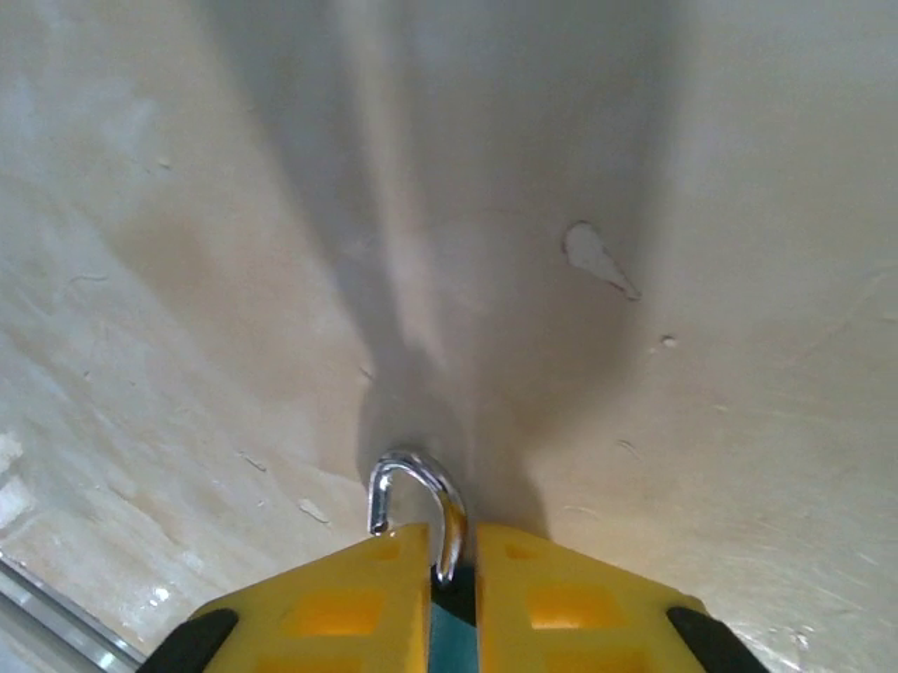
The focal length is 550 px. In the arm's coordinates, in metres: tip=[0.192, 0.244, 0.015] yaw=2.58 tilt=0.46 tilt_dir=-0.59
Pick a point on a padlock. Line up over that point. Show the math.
Padlock: at (418, 505)
Spot straight below the gripper: (456, 546)
Error right in the image ~ -0.010 m
Error up in the image ~ 0.002 m
Image right, in the arm's axes = (cos(yaw), sin(yaw)) = (cos(2.58), sin(2.58)) = (-0.846, 0.533)
Image up, in the arm's axes = (-sin(yaw), cos(yaw)) = (-0.533, -0.846)
Move = error right * image right + error up * image up = -0.010 * (-0.846, 0.533) + 0.002 * (-0.533, -0.846) = (0.007, -0.007) m
Goal = tip + move = (0.192, 0.244) + (0.007, -0.007) = (0.199, 0.237) m
Length of the move = sqrt(0.007**2 + (-0.007)**2) = 0.010 m
Lined up before moving (within 0.02 m)? 0.010 < 0.02, so yes
